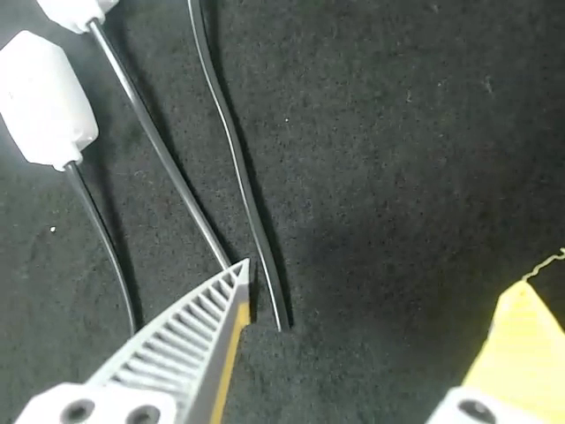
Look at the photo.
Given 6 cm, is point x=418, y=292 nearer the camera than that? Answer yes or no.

no

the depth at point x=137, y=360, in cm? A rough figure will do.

Approximately 8 cm.

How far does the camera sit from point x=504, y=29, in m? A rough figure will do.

That's 0.13 m.

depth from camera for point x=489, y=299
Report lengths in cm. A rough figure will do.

Point x=489, y=299 sits about 13 cm away.

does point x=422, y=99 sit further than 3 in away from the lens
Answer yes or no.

yes

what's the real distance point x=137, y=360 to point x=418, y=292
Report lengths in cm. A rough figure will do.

Close to 9 cm.

